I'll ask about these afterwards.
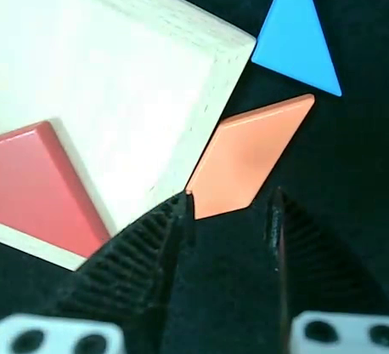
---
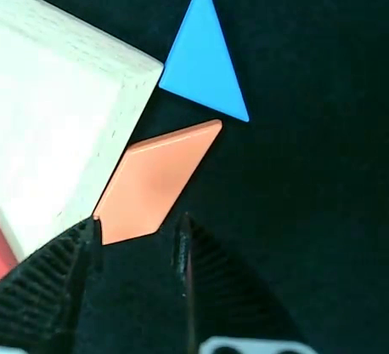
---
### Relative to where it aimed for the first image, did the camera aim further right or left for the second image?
Right

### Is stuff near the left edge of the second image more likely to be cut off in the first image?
No

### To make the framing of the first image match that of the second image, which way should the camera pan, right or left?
Right

